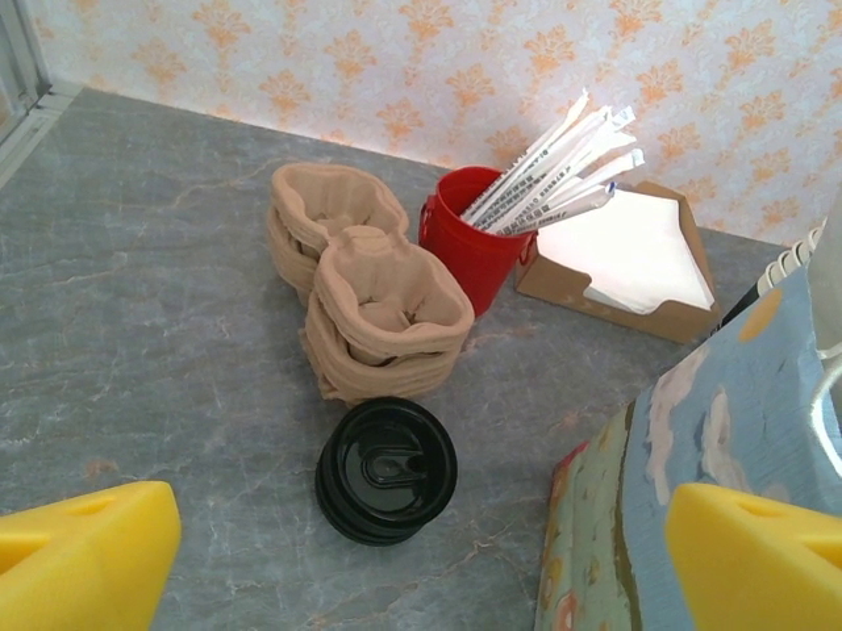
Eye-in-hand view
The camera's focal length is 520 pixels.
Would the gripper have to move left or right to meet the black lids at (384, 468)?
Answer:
Left
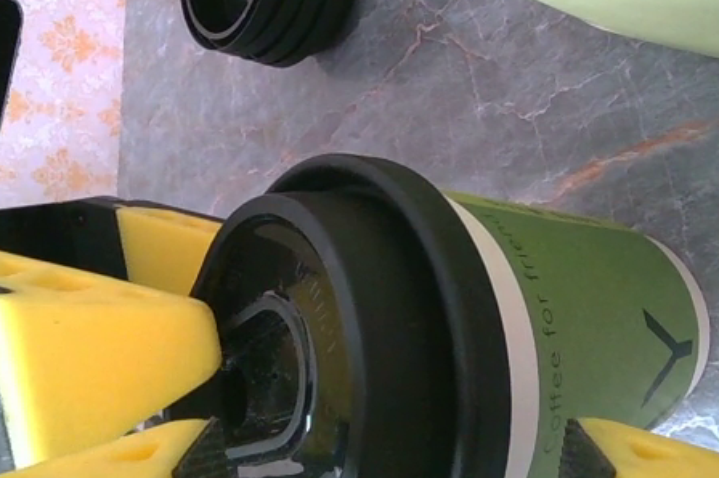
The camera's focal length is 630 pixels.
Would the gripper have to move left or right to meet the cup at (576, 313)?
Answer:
Right
